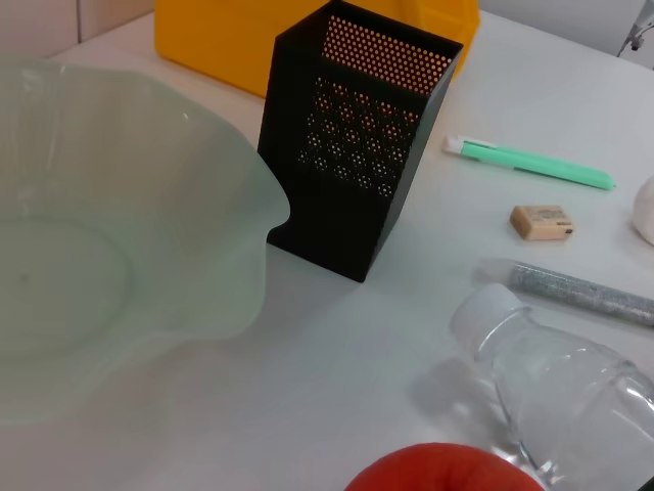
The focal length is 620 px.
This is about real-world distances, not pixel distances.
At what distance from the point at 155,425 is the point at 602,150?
0.412 metres

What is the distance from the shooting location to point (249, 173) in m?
0.297

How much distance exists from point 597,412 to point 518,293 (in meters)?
0.125

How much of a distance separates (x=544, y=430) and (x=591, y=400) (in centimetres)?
2.0

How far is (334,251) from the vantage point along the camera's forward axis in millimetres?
319

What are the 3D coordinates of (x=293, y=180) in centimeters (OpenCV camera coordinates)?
(-1.3, -3.3, 30.4)

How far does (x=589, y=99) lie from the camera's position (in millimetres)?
572

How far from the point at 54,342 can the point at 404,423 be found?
15.1cm

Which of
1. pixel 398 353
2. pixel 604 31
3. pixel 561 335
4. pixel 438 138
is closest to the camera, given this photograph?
pixel 561 335

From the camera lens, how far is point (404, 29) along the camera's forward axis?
31.6 cm

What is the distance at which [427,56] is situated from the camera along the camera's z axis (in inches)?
12.57

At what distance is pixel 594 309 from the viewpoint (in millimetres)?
340

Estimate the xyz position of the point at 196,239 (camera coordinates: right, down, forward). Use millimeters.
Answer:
(-61, -4, 308)

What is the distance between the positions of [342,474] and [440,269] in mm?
142

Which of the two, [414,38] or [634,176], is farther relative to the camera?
[634,176]

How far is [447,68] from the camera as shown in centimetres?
28.6

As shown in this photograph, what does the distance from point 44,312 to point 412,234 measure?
20.1 cm

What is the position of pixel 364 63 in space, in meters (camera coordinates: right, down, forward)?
(0.024, -0.099, 0.334)

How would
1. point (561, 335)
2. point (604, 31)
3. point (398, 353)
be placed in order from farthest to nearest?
point (604, 31) → point (398, 353) → point (561, 335)

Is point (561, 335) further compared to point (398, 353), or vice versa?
point (398, 353)

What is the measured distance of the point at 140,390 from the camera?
0.253m

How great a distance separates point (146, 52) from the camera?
1.553 ft
